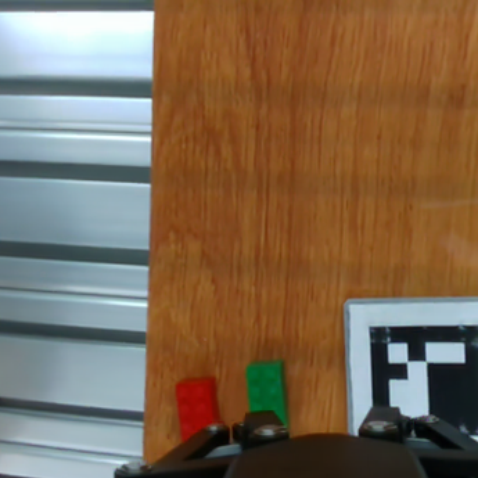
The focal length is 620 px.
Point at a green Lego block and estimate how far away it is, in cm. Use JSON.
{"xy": [265, 380], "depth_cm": 28.5}
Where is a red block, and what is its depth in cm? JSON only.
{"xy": [194, 390], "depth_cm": 29.1}
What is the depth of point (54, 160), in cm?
30.4
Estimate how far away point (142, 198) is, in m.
0.299
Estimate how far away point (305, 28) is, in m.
0.280
